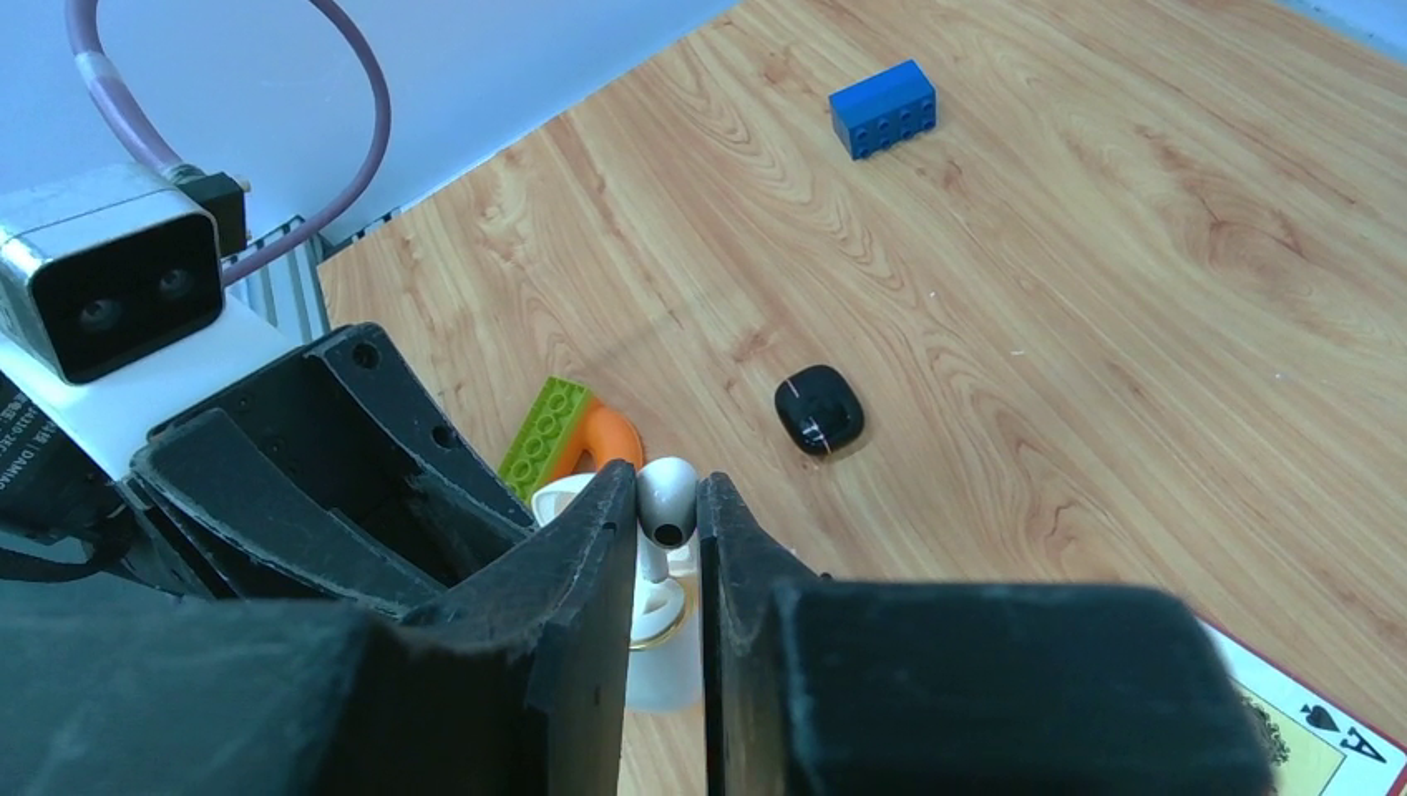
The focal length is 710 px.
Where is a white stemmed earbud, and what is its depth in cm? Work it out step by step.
Location: (666, 498)
Endpoints: (667, 458), (667, 549)
Size in pixels = 549 − 458 = 91 px
Real size ≈ 1.9 cm
Depth = focal length × real size / size in pixels = 710 × 1.9 / 91 = 14.8 cm
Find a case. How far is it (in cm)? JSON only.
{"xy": [661, 660], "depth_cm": 15.8}
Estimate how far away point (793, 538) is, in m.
0.403
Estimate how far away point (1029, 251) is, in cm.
44.3
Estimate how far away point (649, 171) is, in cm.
57.2
